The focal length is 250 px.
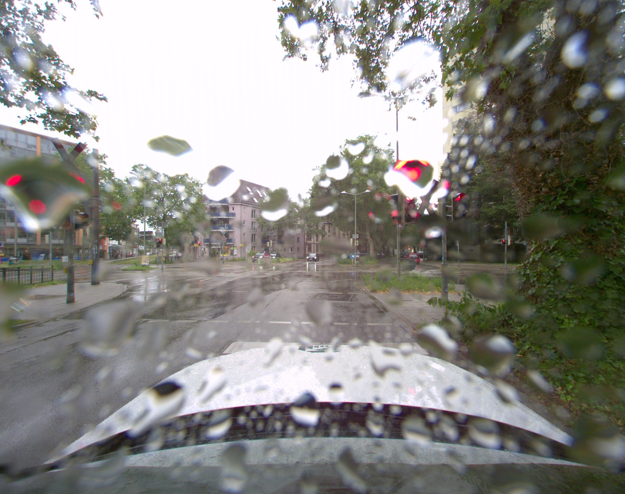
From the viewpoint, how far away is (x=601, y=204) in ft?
72.9

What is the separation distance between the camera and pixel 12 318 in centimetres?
562

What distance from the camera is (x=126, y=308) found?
273 inches

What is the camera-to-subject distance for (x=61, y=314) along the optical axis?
251 inches

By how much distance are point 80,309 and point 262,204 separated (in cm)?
4902

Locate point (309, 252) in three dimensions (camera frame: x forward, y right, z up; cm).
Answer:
(7508, -107, -180)

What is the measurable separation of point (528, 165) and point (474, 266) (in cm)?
409

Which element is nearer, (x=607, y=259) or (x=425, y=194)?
(x=425, y=194)

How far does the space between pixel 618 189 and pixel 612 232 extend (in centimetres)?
1164

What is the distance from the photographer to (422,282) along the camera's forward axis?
1054cm

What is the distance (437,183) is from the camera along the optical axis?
23.0 feet

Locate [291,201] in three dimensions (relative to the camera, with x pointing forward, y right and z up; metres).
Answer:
(58.54, -5.03, 10.33)

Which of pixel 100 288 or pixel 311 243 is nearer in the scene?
pixel 100 288

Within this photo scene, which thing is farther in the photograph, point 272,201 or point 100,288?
point 272,201

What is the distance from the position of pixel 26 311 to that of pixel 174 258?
3243 cm

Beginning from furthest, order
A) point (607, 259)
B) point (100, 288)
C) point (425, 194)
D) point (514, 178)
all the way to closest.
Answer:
point (607, 259) → point (100, 288) → point (425, 194) → point (514, 178)

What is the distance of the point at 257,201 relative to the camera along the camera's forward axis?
192 feet

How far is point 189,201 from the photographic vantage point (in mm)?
35962

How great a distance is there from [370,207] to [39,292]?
31.5 metres

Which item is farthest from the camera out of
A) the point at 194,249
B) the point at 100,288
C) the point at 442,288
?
the point at 194,249

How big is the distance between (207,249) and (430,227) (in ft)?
176

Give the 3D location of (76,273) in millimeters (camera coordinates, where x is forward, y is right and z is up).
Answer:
(8007, -7487, -824)

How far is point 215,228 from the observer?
174ft
